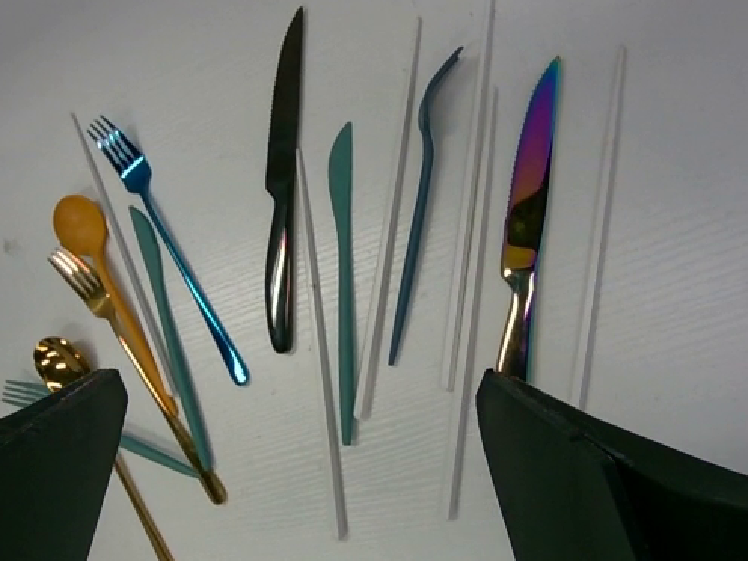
If the picture were mirrored vertically, on which side of the gold utensil near column 76, row 272 would the black knife near column 282, row 136 show up, right or left?
=> right
Would shifting the iridescent purple knife near column 534, row 156 to the left, in the camera's view, reduce its clearance from the black knife near column 282, row 136?
=> yes
Which edge should a side-to-side scan start from, right or left, if the iridescent purple knife near column 534, row 156 is meant to come ahead of the blue fork near column 122, row 153?
=> right
After a horizontal flip (left swapped with right), which half of the image would the gold spoon near column 58, row 362 be in, right or left?
=> right
If a curtain were drawn across the photo starting from the right edge, would the blue fork near column 122, row 153 be hidden before the centre is?
=> no
